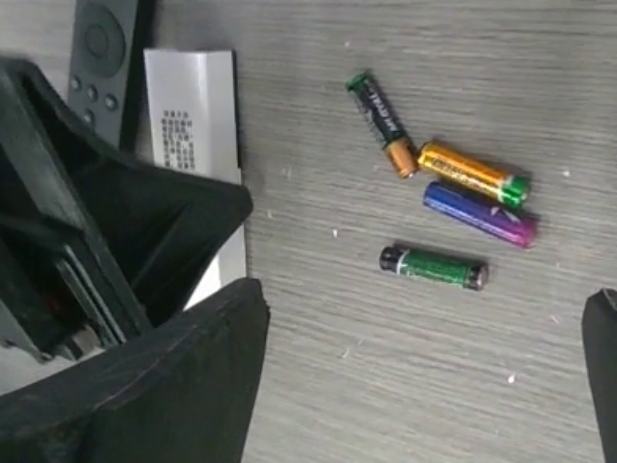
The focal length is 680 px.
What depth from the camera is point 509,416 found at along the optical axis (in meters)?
0.267

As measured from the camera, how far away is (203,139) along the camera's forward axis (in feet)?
0.972

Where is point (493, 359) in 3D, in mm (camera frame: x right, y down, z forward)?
(74, 51, 264)

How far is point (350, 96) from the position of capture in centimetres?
26.4

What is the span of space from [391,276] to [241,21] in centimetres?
12.5

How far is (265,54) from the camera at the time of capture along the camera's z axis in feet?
0.960

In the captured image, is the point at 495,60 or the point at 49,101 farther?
the point at 495,60

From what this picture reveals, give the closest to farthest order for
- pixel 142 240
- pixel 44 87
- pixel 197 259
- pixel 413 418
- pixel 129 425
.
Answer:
pixel 129 425
pixel 44 87
pixel 142 240
pixel 197 259
pixel 413 418

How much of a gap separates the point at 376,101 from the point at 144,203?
9.1 centimetres

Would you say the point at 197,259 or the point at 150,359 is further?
the point at 197,259

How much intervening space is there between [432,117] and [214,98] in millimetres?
95

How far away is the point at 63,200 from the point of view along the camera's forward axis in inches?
8.24

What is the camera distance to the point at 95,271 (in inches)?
8.50

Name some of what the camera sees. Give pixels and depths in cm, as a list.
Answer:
- batteries [457,200]: 24.7 cm

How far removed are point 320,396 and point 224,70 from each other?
0.153 m

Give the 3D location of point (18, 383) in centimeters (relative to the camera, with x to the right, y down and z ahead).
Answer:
(-18.2, 9.7, 47.6)

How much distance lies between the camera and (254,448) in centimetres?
36.1

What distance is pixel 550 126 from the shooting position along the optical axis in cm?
22.7
